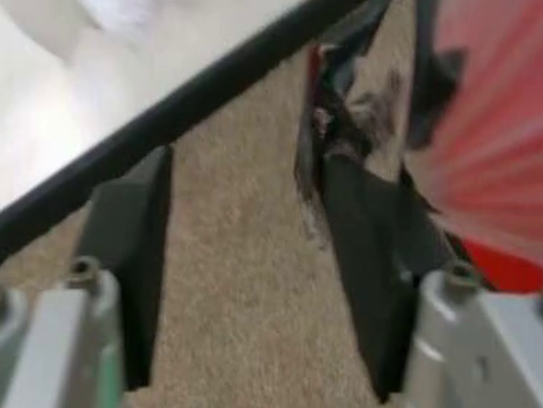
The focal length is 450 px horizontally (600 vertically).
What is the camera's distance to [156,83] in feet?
1.40

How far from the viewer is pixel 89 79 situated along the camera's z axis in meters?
0.37

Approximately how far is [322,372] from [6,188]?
0.31 metres

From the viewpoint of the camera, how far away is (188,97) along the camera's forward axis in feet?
1.52

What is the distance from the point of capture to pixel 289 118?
507 mm

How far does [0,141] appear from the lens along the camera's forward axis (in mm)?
349

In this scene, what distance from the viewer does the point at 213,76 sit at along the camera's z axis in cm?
46.8

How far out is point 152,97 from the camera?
43.1 cm

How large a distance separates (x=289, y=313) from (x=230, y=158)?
144mm

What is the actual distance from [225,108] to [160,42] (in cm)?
12.7

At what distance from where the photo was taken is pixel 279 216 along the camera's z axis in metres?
0.46

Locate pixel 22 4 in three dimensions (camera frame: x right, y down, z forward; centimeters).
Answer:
(-13.3, -8.0, 22.1)

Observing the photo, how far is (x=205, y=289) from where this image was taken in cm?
42.9

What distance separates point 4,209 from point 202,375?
21.9 cm

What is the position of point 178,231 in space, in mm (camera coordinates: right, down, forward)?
(-95, 21, 452)

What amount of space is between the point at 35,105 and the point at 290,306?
26.3cm

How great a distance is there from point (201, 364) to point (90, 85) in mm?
211

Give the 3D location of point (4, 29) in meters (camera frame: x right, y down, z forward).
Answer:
(-0.192, -0.094, 0.297)
